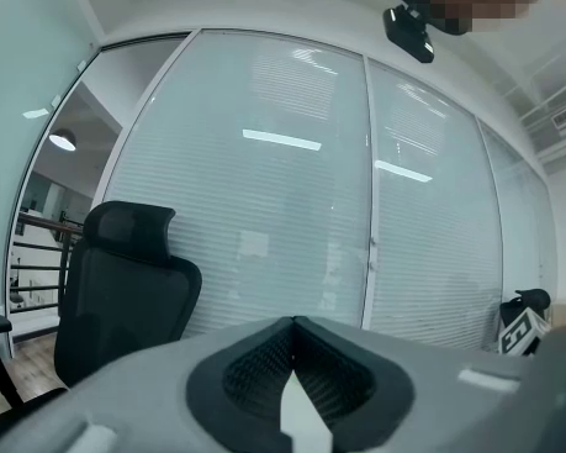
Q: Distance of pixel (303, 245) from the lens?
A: Looks like 654 mm.
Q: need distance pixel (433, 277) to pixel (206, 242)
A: They're about 956 mm apart.
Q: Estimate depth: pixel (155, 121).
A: About 685 mm.
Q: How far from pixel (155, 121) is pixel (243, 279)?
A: About 779 mm apart.
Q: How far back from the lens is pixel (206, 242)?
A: Roughly 628 mm from the viewpoint.
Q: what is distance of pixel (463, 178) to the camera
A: Around 803 mm.
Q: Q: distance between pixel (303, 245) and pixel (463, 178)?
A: That's roughly 1053 mm.
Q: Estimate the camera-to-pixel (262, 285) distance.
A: The depth is 618 mm.
